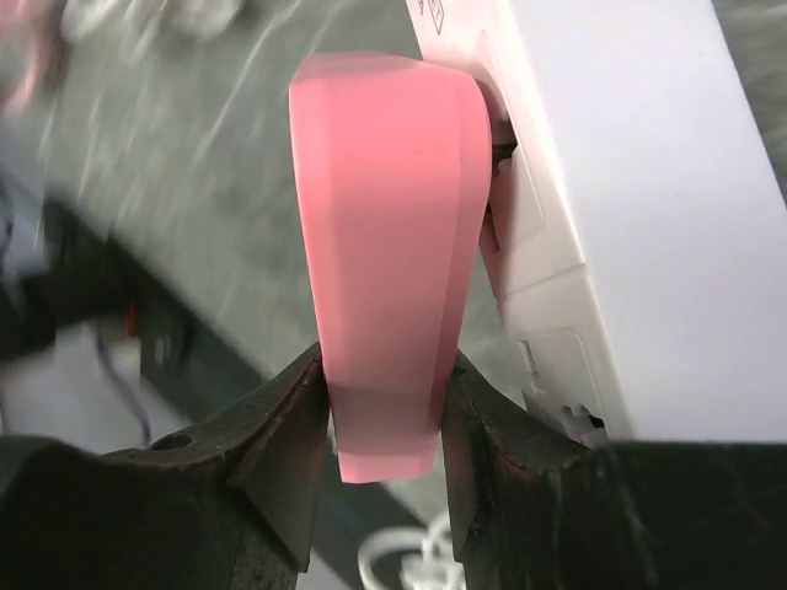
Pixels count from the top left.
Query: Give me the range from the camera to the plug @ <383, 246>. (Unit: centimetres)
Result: 8.2 centimetres
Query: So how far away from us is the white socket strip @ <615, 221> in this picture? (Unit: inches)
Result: 2.6 inches
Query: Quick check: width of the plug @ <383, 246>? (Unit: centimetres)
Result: 3.0 centimetres
